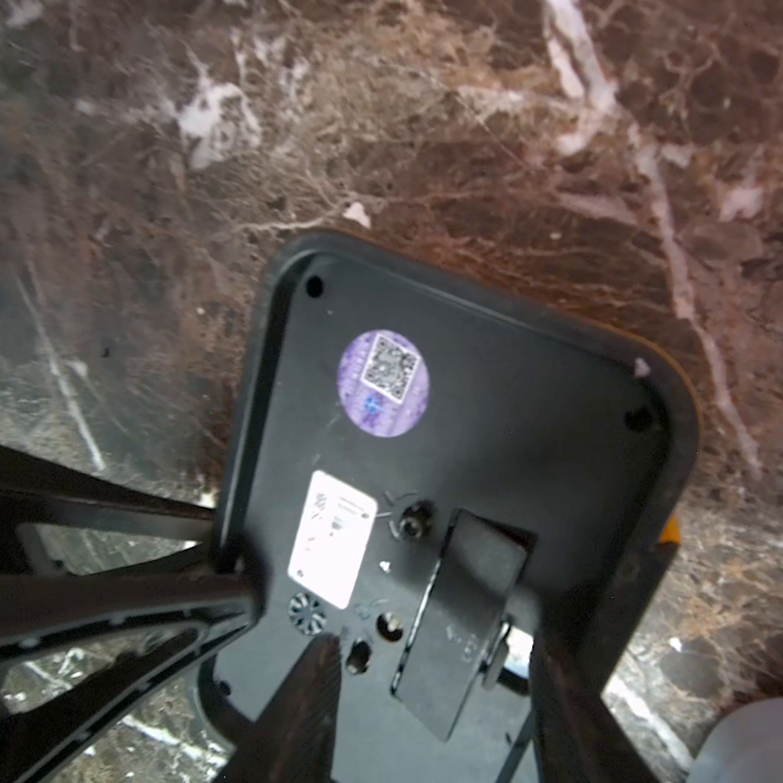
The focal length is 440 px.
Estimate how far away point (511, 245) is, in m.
0.122
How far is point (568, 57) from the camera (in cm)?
11.0
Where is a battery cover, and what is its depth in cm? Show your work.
Pixel: (461, 609)
Endpoints: (418, 613), (498, 642)
Size in pixels = √((498 − 418)² + (642 − 613)²) = 85 px
Actual size ≈ 2.0 cm
Distance = focal length × actual size ÷ size in pixels = 440 × 2.0 ÷ 85 = 10.4 cm
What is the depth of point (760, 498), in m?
0.113
